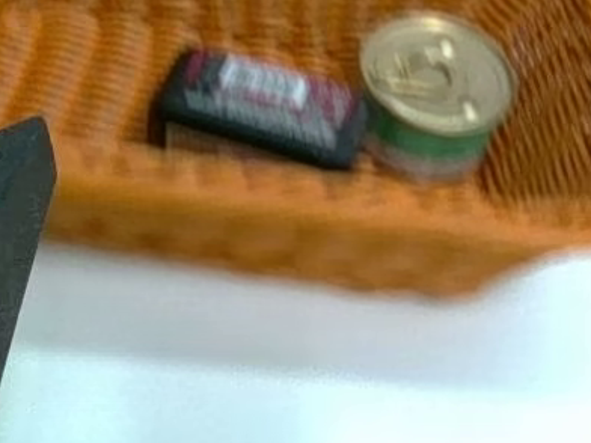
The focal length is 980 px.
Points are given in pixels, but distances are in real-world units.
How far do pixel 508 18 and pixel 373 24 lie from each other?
63 millimetres

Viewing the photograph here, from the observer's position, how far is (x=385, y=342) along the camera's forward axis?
0.376 m

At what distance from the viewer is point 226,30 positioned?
458mm

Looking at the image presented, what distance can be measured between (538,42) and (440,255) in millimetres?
125

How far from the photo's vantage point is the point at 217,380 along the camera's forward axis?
13.98 inches

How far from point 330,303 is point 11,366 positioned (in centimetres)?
12.0

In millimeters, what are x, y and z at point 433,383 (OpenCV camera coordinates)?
(52, 60, 368)

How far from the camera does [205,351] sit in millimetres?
362

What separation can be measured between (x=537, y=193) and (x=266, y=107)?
0.111 m

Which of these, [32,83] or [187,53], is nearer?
[187,53]

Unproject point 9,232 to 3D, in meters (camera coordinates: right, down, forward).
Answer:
(-0.030, 0.001, 0.105)

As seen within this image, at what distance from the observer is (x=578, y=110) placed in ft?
1.225

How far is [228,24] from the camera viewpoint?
1.498 ft

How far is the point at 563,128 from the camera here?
378 millimetres

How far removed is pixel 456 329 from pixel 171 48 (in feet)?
0.596

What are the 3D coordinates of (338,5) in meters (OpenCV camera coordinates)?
(0.020, -0.101, 0.450)

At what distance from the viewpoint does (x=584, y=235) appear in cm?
31.0

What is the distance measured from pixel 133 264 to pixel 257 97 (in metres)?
0.080

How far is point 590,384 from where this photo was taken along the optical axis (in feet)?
1.241
